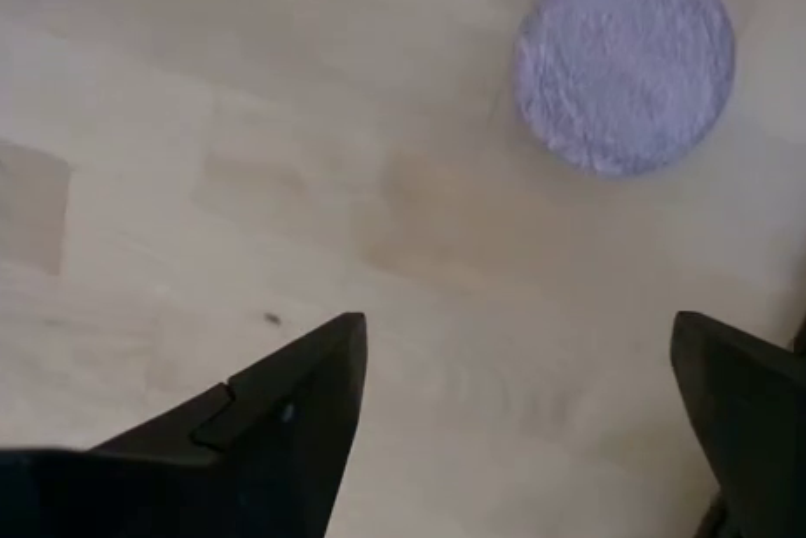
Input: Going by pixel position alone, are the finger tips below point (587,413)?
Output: no
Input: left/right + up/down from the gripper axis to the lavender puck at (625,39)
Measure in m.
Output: 0.035 m to the right; 0.053 m up
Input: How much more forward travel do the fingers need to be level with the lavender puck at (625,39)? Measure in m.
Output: 0.073 m
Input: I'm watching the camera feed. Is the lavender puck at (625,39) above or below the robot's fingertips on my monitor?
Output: above
